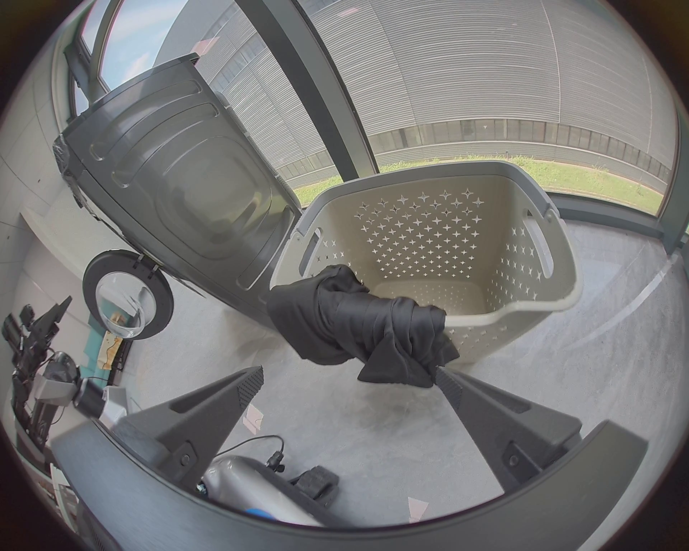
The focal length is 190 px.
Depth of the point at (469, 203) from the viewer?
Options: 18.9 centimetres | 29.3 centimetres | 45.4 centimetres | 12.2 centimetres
29.3 centimetres
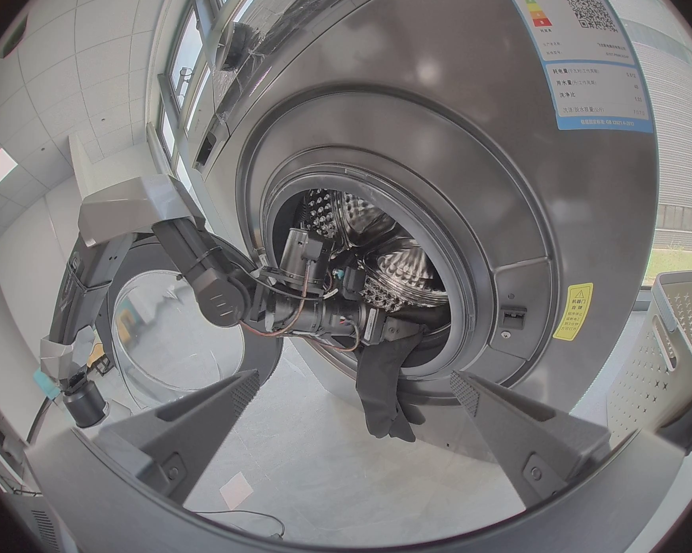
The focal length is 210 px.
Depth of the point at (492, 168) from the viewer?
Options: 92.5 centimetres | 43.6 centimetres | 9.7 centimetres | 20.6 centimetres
9.7 centimetres
